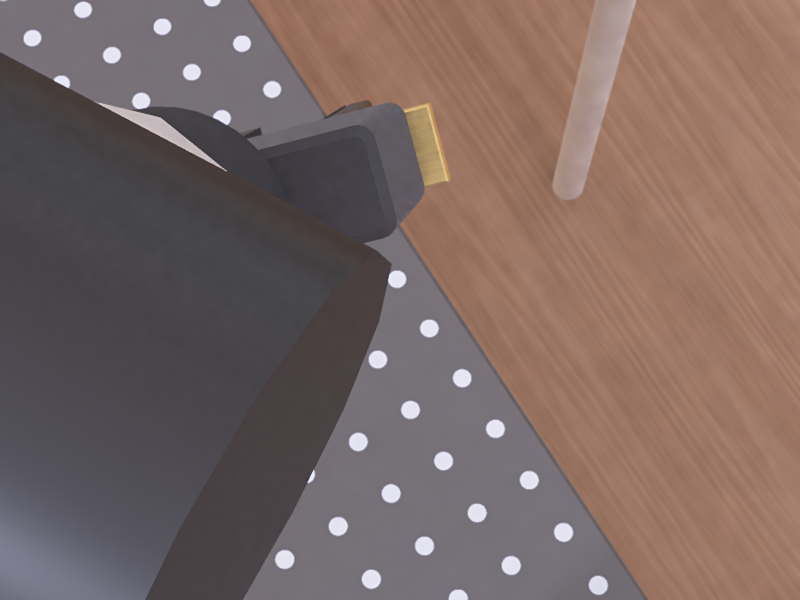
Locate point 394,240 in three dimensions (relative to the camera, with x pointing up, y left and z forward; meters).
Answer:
(0.030, 0.003, 0.994)

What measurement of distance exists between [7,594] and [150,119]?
0.132 meters

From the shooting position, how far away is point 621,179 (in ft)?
5.897

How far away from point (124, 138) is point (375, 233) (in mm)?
155

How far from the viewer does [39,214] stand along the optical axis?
0.303 metres

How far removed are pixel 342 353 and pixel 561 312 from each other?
142.3 cm

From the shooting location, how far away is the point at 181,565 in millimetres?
302

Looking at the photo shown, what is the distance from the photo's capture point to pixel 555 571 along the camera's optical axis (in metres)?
0.947

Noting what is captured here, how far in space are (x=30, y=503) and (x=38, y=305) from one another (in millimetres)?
29

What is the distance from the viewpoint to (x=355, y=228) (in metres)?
0.474

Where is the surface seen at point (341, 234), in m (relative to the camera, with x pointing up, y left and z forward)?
(0.011, 0.010, 0.326)

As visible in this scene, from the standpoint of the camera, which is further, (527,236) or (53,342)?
(527,236)

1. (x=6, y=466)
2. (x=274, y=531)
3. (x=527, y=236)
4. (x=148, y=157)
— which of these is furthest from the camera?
(x=527, y=236)

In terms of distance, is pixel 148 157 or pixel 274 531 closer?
pixel 148 157

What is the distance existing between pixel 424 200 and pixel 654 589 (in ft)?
1.315

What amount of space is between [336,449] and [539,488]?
0.100 metres

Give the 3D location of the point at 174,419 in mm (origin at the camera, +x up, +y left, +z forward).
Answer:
(-17, 33, 290)

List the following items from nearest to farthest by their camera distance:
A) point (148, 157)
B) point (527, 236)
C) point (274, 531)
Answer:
point (148, 157)
point (274, 531)
point (527, 236)

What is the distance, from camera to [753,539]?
170.5cm

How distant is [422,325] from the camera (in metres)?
0.982

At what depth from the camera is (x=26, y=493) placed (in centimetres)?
29.0

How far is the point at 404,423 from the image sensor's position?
967mm
